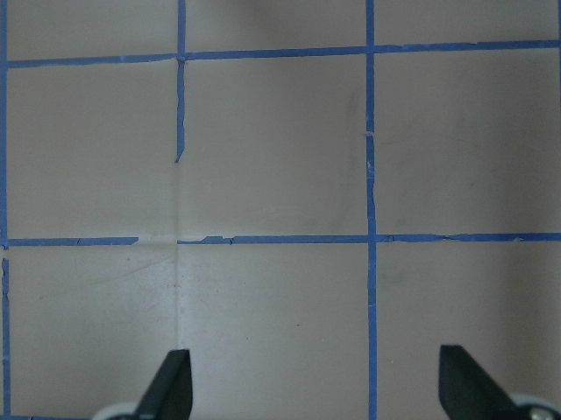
- Find the distance between the spot at pixel [132, 389] and the camera. Tell me briefly.
- 534 mm from the camera.
- Estimate depth: the spot at pixel [394, 353]. Tell me briefly.
- Roughly 511 mm from the viewpoint.
- Are the camera and the spot at pixel [184, 271] less than 300 mm apart? Answer yes or no.
- no
- Compute the depth of the spot at pixel [344, 17] in camera coordinates. Tell me briefly.
- Around 519 mm.
- How much distance separates the camera from the spot at pixel [185, 338]? Tell me briefly.
- Around 529 mm.
